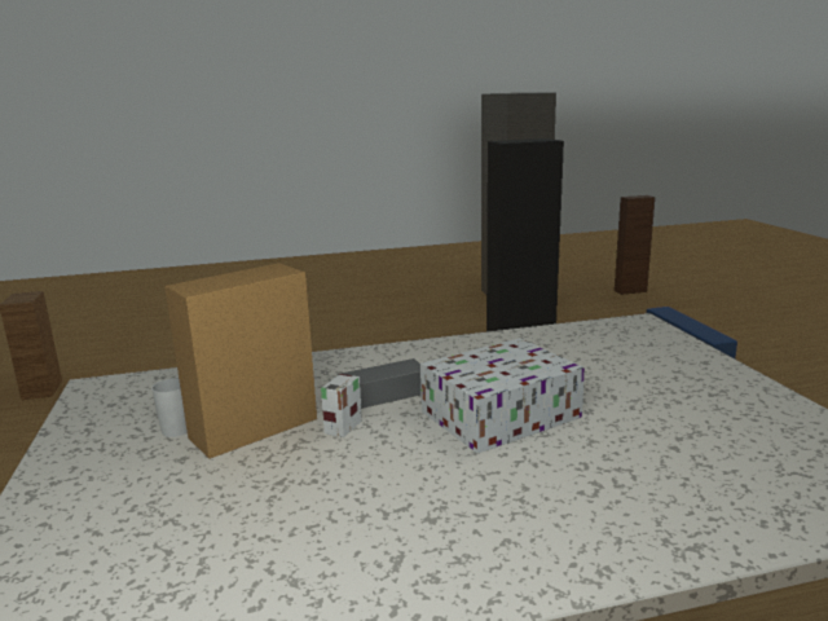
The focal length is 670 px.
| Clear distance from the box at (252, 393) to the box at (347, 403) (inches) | 1.5 |
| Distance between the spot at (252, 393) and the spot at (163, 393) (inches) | 5.6 |
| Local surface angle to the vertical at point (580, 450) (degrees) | 90 |
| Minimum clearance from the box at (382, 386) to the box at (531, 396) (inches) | 2.2 |
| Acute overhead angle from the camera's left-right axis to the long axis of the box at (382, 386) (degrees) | 25 |
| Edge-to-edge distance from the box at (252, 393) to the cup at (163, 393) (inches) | 0.6 |
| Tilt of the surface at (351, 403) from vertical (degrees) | 0 |
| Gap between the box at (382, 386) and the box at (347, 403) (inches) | 0.9 |
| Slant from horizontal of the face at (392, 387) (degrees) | 90 |
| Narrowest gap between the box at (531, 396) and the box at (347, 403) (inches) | 4.0 |
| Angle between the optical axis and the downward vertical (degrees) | 72 |
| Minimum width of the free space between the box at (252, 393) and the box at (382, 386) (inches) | 2.3 |
